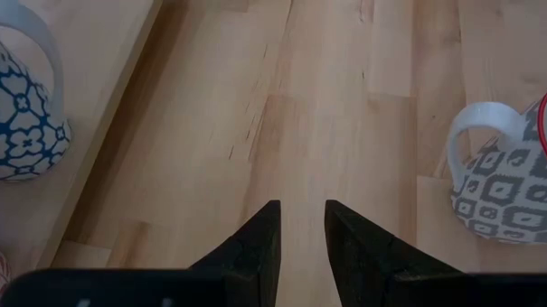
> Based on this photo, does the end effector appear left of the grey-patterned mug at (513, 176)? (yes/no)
yes
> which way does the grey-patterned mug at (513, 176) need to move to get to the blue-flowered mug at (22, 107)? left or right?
left
